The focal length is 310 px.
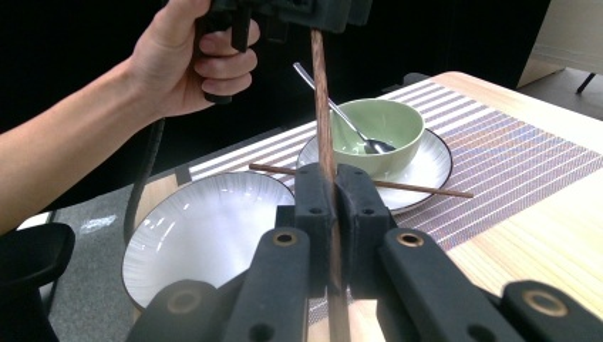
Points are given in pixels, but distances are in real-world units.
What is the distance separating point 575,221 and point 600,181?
75 mm

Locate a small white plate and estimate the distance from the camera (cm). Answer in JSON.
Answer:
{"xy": [427, 167], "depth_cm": 37.2}

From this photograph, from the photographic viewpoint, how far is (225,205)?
0.368 metres

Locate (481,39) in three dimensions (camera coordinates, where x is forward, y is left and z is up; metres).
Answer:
(1.314, -0.774, 0.559)

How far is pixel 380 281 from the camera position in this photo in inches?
3.01

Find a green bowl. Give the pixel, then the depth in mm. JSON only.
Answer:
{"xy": [377, 124], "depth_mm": 397}

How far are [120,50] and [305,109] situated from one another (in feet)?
2.648

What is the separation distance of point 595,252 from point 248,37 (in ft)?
1.136

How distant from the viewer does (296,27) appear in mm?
1277

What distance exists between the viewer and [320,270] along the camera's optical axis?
3.12 inches

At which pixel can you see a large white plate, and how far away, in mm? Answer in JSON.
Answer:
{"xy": [206, 228], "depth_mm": 348}

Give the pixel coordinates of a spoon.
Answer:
(374, 147)

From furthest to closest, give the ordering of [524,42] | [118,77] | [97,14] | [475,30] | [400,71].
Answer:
1. [400,71]
2. [475,30]
3. [524,42]
4. [97,14]
5. [118,77]

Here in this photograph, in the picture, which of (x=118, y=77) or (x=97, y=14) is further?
(x=97, y=14)

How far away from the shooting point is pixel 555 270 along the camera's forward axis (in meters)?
0.261

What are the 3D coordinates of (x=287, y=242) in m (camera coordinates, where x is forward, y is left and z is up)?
(0.070, 0.003, -0.016)

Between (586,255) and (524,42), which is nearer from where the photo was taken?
(586,255)

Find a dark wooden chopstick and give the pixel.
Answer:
(322,107)

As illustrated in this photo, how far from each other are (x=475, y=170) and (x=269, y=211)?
0.822 ft

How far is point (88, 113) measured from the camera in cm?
24.7

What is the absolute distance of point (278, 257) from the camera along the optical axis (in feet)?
0.212

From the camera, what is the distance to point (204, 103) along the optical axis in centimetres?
27.1
